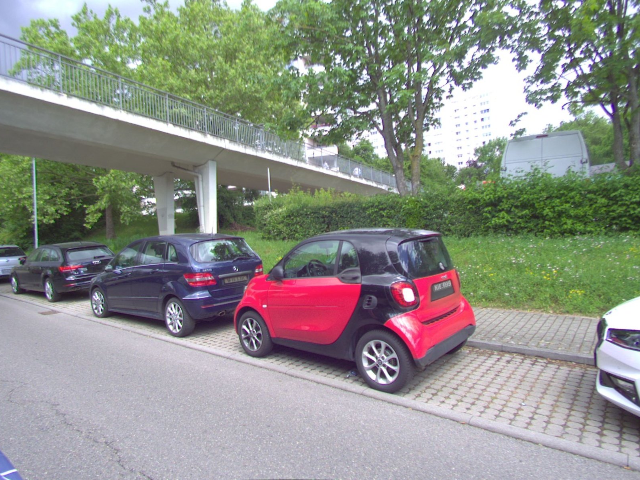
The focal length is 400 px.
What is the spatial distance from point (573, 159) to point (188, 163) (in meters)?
14.3

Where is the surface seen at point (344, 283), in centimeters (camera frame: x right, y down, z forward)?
(24, 43, 408)

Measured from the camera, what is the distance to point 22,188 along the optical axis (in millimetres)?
27632

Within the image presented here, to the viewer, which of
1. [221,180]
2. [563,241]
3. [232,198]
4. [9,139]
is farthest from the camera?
[232,198]

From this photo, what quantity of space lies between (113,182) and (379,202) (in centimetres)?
1893

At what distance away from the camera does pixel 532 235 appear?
9370 millimetres

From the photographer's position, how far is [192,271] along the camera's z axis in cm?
592

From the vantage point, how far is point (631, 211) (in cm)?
845

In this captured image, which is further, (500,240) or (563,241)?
(500,240)

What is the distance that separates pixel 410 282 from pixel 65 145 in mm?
15564

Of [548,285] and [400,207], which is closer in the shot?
[548,285]

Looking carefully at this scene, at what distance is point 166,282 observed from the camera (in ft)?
20.1

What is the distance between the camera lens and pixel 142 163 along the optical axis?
1770 cm

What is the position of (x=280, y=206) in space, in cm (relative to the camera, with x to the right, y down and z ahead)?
(-142, -116, 1392)

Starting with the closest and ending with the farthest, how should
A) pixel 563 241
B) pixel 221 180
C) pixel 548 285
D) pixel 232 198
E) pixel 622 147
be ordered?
pixel 548 285 → pixel 563 241 → pixel 622 147 → pixel 221 180 → pixel 232 198

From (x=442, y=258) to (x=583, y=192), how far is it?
6.46 meters

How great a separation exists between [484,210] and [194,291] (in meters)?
7.17

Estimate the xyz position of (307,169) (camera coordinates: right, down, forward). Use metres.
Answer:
(-0.80, -4.04, 23.65)

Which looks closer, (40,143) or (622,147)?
(622,147)

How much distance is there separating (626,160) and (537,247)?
9.54 feet

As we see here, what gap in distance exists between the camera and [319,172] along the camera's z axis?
24.8 metres

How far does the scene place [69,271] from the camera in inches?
378

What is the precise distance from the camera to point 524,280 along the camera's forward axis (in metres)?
7.27
